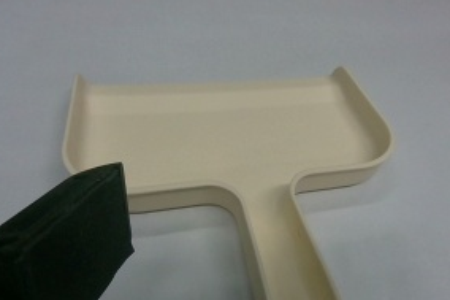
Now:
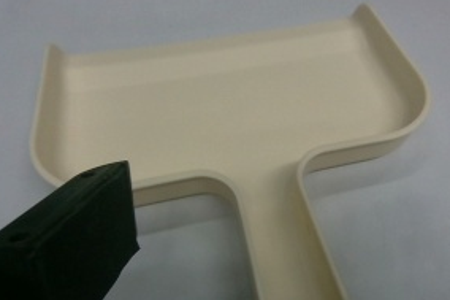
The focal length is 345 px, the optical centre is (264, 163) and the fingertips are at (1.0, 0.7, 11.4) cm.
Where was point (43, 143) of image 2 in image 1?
[72, 151]
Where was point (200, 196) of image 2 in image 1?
[205, 206]
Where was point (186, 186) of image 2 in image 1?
[194, 196]
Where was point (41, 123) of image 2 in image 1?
[72, 134]
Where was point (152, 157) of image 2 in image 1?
[165, 169]
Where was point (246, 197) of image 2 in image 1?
[248, 203]
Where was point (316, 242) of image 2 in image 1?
[306, 244]
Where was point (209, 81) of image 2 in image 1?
[214, 114]
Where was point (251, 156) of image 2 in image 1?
[250, 174]
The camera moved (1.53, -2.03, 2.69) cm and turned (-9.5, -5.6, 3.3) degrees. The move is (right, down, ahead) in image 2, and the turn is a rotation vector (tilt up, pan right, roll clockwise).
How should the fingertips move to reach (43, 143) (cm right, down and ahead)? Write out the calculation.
Same point in image 1: (72, 151)
Lens distortion: small
Without the rotation = (72, 151) rotated by (9.5, 5.6, -3.3) degrees = (109, 105)
Parallax in x = 109 - 43 = 66 px
Pixels from centre = 109 - 264 = -155 px
Depth = (focal length · move right - pixels from centre · move ahead) / parallax = (345 · 1.53 - (-155) · 2.69) / 66 = (527.85 - (-416.95)) / 66 = 944.8 / 66 = 14.3 cm
Right of the camera = (x - centre x) · depth / focal length = (43 - 264) · 14.3 / 345 = -9.2 cm
Down from the camera = (y - centre y) · depth / focal length = (143 - 163) · 14.3 / 345 = -0.8 cm
From the fingertips = (right, down, depth) - fingertips = (-9.2, -0.8, 14.3) - (1.0, 0.7, 11.4) = (-10.2, -1.5, 2.9) cm
Between the fingers? no
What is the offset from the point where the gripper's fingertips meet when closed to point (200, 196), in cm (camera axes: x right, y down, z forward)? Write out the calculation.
Same point in image 1: (205, 206)
Lens distortion: small
Without the rotation = (205, 206) rotated by (9.5, 5.6, -3.3) degrees = (240, 151)
Parallax in y = 151 - 196 = -45 px
Pixels from centre = 151 - 163 = -12 px
Depth = (focal length · move down - pixels from centre · move ahead) / parallax = (345 · (-2.03) - (-12) · 2.69) / (-45) = (-700.35 - (-32.28)) / (-45) = -668.07 / (-45) = 14.8 cm
Right of the camera = (x - centre x) · depth / focal length = (200 - 264) · 14.8 / 345 = -2.7 cm
Down from the camera = (y - centre y) · depth / focal length = (196 - 163) · 14.8 / 345 = 1.4 cm
From the fingertips = (right, down, depth) - fingertips = (-2.7, 1.4, 14.8) - (1.0, 0.7, 11.4) = (-3.7, 0.7, 3.4) cm
Between the fingers? no
